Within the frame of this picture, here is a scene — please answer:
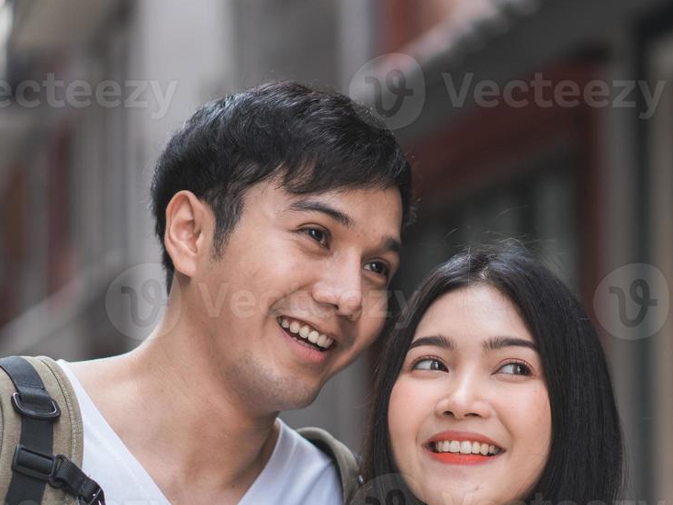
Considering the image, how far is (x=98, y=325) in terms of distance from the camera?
17.5 m

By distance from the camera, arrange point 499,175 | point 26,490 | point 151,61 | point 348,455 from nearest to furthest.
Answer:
1. point 26,490
2. point 348,455
3. point 499,175
4. point 151,61

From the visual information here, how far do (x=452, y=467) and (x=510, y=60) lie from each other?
5.79m

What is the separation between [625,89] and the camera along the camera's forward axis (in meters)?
8.59

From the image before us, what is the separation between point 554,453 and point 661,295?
18.6 feet

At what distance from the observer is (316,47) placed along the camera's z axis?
14087 mm

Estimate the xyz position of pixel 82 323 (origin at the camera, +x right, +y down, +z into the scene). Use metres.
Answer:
(-3.06, 0.86, 18.30)

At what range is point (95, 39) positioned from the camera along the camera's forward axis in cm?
1954

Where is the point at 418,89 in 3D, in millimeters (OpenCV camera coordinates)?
(472, -937, 8651)

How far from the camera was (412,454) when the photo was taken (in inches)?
104

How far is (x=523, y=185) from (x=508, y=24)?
2799 mm

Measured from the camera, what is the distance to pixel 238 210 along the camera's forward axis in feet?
9.68

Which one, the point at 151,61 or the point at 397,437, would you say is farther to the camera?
the point at 151,61

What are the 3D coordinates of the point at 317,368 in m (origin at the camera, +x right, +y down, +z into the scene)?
(-0.04, 0.22, 2.90)

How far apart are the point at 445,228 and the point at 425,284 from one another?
8998 millimetres

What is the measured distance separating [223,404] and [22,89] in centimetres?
2012

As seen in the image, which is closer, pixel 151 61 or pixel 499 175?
pixel 499 175

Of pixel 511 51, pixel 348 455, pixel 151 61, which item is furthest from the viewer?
pixel 151 61

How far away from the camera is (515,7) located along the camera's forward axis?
24.2 ft

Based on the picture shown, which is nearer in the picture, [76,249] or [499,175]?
[499,175]

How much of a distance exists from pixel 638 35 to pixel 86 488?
6519 millimetres

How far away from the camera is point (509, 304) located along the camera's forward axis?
8.84 feet

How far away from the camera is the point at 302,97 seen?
3020 mm
